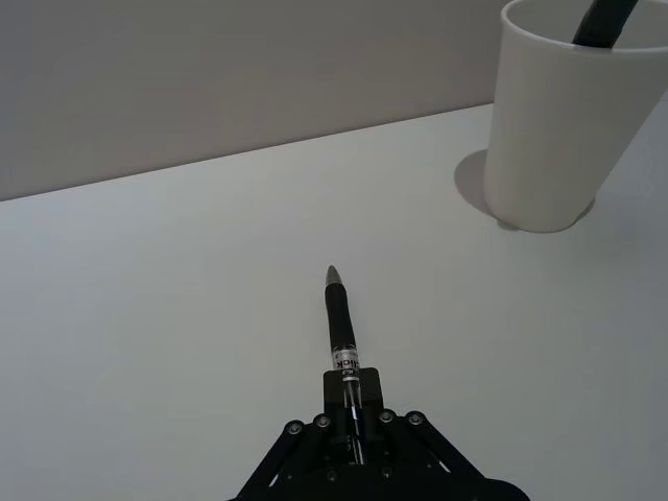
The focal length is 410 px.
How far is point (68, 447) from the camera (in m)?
0.168
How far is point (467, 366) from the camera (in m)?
0.187
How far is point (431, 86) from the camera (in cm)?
32.0
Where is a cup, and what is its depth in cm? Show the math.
Location: (558, 125)
Endpoints: (494, 87), (639, 129)
Apparent size = sqrt((639 - 494)^2 + (129 - 87)^2) = 151 px
True size: about 6.8 cm
Depth = focal length * true size / apparent size = 410 * 6.8 / 151 = 18.5 cm
